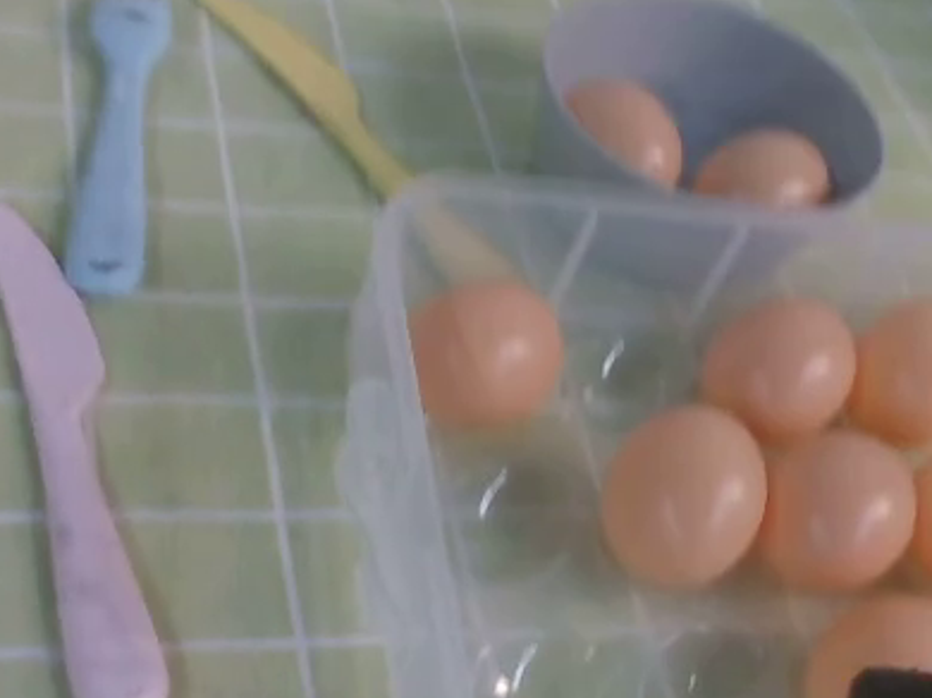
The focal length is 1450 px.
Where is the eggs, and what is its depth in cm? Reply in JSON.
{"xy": [684, 496], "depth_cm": 36.4}
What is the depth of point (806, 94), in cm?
51.3
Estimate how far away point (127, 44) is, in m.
0.475
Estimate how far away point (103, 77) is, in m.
0.476
